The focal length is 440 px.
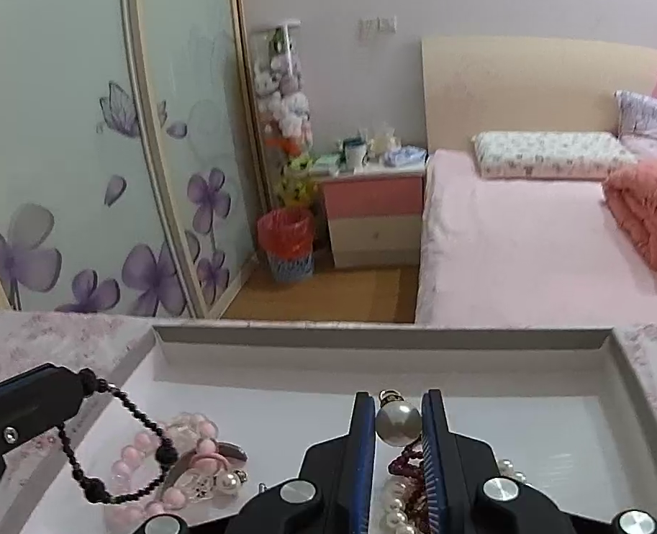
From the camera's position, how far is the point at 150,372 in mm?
316

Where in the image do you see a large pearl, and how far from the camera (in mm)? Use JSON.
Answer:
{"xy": [398, 422], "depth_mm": 114}

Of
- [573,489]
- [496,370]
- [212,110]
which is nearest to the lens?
[573,489]

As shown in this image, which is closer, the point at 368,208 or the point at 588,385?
the point at 588,385

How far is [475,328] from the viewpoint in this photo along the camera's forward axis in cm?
26.6

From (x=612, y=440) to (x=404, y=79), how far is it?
208.8 cm

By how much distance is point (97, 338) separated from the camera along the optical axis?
396 millimetres

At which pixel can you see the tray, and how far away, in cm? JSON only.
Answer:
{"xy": [630, 363], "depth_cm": 20.6}

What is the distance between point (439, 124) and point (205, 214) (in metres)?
1.145

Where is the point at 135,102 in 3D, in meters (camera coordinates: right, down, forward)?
(-0.701, -0.581, 1.399)

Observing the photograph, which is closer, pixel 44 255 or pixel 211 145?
pixel 44 255

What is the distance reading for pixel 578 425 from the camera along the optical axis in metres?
0.213

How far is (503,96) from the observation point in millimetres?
1862

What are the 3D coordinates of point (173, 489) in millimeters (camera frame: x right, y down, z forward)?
(-84, 111, 198)

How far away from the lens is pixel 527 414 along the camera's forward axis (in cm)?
23.0

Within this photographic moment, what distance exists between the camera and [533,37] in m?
1.750

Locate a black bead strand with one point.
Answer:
[127, 453]

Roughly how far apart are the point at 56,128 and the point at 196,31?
0.903 metres

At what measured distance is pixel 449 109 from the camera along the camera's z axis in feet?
6.398

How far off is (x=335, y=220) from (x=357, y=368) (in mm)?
1769
